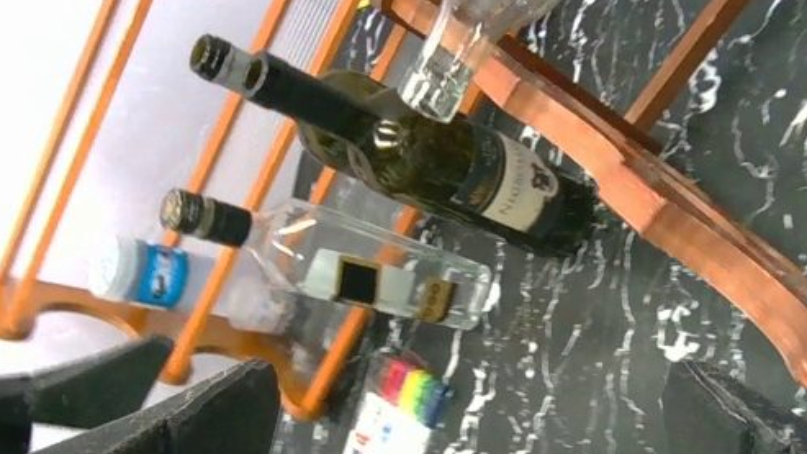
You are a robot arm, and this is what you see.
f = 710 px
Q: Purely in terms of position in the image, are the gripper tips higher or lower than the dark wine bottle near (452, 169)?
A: Lower.
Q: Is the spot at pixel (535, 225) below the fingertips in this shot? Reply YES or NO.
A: NO.
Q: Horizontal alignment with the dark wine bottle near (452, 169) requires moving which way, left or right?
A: Left.
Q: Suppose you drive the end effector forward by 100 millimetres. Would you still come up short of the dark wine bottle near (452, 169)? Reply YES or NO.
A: YES.
